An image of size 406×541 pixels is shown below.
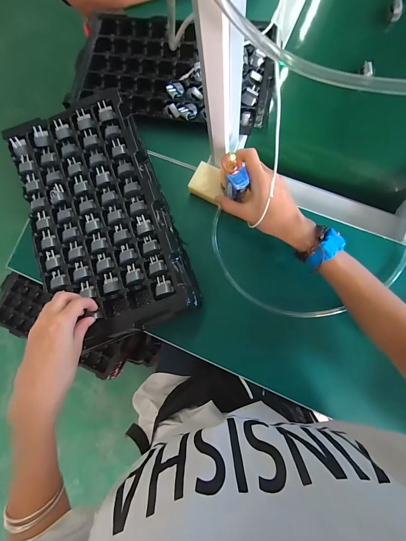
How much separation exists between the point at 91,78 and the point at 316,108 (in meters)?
0.449

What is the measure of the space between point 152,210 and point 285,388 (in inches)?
13.46

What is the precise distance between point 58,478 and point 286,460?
0.855ft

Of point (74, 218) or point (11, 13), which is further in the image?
point (11, 13)

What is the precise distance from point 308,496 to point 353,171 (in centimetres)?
57.9

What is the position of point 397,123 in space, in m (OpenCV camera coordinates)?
(0.351, -0.266, 0.476)

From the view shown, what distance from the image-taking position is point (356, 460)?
0.225m

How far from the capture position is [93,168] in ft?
1.331

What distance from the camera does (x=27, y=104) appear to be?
153.4 cm

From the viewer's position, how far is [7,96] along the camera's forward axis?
1535mm

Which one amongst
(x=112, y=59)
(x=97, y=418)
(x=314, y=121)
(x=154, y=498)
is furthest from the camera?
(x=97, y=418)

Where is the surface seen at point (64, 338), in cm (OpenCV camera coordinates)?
(-15.8, 7.8, 30.1)

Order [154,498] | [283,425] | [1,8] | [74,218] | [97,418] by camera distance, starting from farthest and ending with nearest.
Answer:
1. [1,8]
2. [97,418]
3. [74,218]
4. [283,425]
5. [154,498]

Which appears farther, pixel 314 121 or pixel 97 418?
pixel 97 418

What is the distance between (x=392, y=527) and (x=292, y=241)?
280mm

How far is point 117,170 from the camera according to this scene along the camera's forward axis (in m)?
0.401

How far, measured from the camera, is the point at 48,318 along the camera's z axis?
0.307 meters

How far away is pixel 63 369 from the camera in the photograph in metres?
0.292

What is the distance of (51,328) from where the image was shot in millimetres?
301

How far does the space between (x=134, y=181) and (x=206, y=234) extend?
141 millimetres

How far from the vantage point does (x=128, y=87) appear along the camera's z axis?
0.493 meters

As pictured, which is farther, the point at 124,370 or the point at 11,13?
the point at 11,13

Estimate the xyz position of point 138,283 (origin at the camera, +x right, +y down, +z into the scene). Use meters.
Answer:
(-0.094, 0.019, 0.380)
